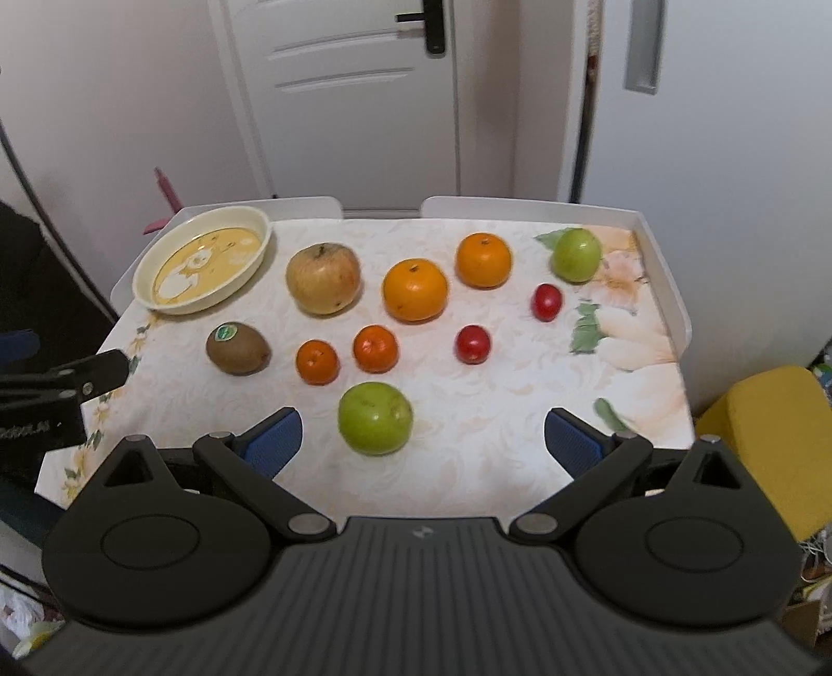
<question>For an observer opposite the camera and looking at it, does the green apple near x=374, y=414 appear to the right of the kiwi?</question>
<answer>no</answer>
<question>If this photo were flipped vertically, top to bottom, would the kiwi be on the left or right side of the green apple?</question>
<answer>left</answer>
